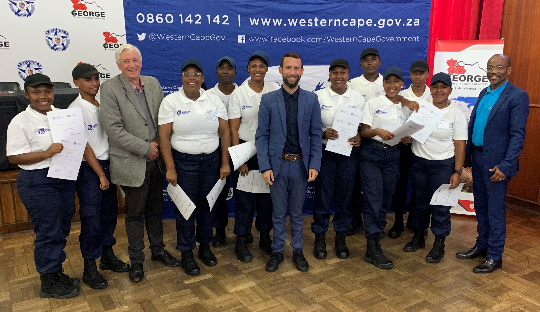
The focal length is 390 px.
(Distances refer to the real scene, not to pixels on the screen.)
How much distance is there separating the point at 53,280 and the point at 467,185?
455 centimetres

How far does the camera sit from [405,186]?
402 cm

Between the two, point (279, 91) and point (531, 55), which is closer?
point (279, 91)

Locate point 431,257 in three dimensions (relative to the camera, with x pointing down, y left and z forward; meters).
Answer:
(0.89, -1.41, 3.43)

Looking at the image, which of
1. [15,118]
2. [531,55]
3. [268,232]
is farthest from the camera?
[531,55]

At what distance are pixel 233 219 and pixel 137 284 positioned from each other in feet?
5.58

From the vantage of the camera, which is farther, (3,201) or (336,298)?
(3,201)

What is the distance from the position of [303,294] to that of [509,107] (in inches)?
85.3

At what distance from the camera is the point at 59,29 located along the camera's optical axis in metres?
4.23

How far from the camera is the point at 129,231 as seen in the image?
3.10 metres

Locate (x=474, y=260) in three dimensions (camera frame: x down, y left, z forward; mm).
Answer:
(922, -1805, 3465)

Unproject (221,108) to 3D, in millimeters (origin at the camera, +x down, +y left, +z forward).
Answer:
(-377, 392, 3148)

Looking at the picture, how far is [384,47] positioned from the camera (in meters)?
4.62

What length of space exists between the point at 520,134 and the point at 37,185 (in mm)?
3532

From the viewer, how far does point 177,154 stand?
3080 mm

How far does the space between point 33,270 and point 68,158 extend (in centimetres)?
128

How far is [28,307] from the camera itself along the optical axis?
2721 millimetres

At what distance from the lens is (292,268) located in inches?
130

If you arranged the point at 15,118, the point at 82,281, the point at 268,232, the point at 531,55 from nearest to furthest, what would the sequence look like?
the point at 15,118
the point at 82,281
the point at 268,232
the point at 531,55

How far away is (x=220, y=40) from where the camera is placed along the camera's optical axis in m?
4.37

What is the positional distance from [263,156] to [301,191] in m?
0.44

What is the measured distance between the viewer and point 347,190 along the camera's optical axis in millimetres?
3455
